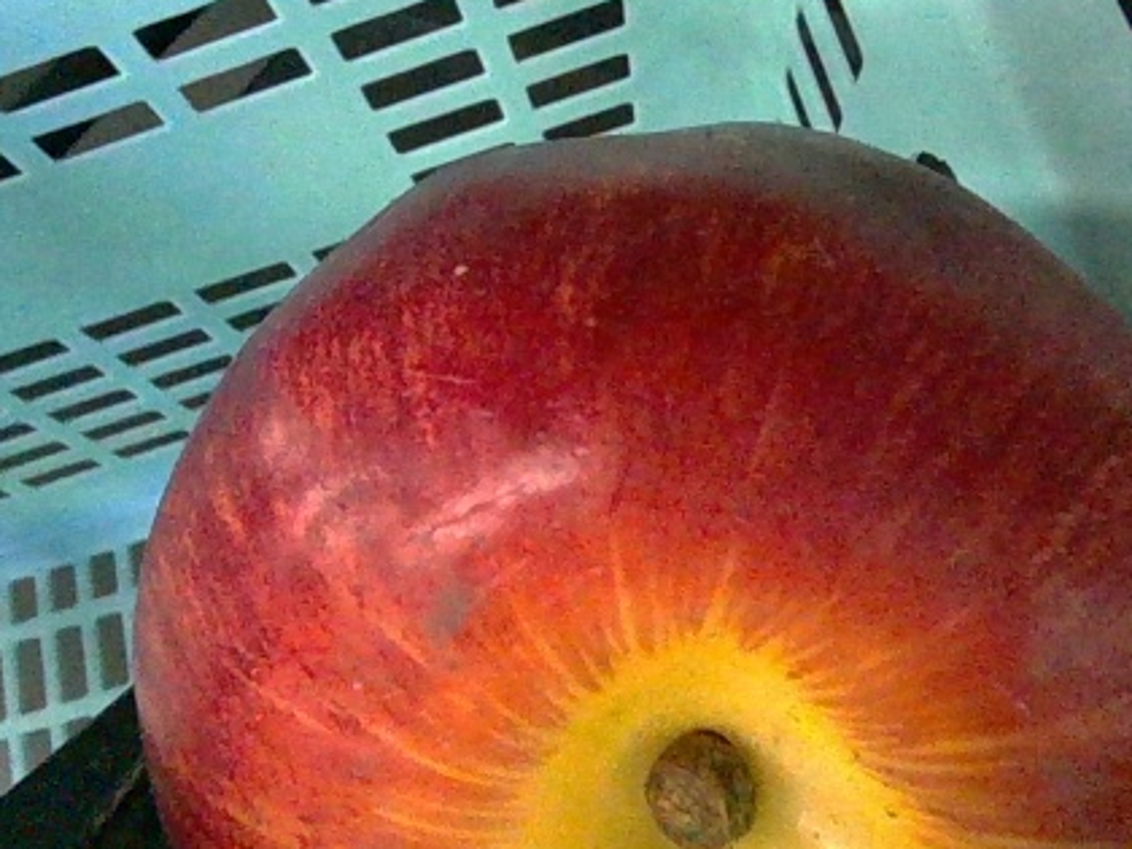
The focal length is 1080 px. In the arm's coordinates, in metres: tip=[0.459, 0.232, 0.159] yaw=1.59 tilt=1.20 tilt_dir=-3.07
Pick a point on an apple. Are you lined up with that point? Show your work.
Apple: pixel (715, 607)
Where the gripper would land if lowered vertically: (664, 644)
Offset right in the image ≈ 0.005 m
Offset up in the image ≈ -0.016 m, after correcting for the viewing angle (in raw pixels, the point is above the landing spot)
Image right, in the arm's axes = (cos(yaw), sin(yaw)) = (cos(1.59), sin(1.59)) = (-0.019, 1.000)
Image up, in the arm's axes = (-sin(yaw), cos(yaw)) = (-1.000, -0.019)
Move = offset right × image right + offset up × image up = 0.005 × (-0.019, 1.000) + (-0.016) × (-1.000, -0.019) = (0.016, 0.005) m
Goal = tip + move = (0.459, 0.232) + (0.016, 0.005) = (0.475, 0.237) m
Distance to move = √(0.016² + 0.005²) = 0.017 m
Lined up (within 0.02 m)? 0.017 < 0.02, so yes
